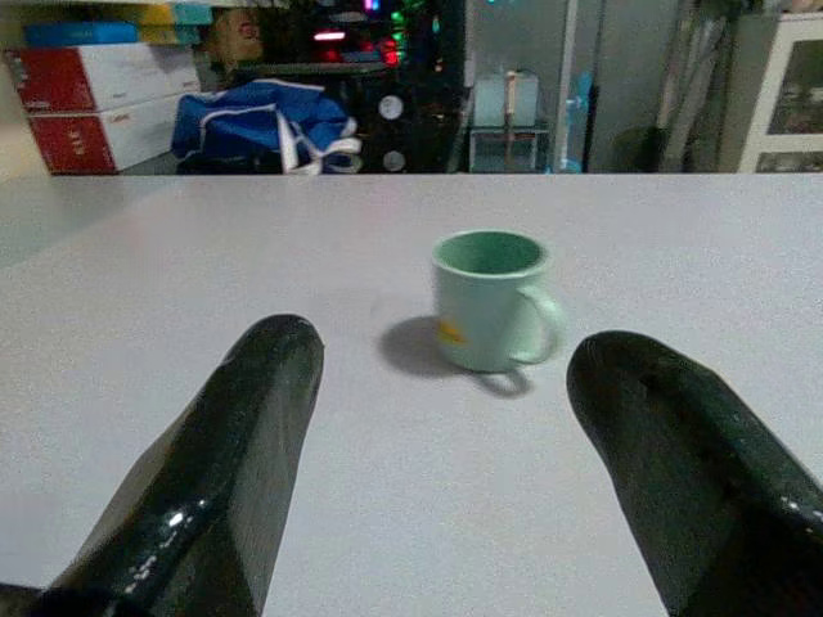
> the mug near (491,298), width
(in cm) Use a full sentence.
The estimated width of the mug near (491,298) is 7.9 cm.
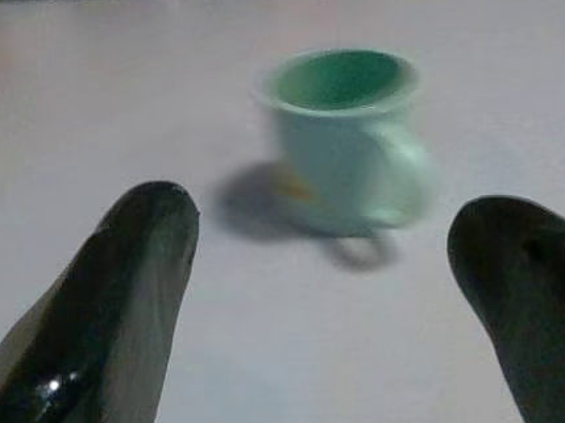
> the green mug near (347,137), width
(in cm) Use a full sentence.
The estimated width of the green mug near (347,137) is 6.8 cm.
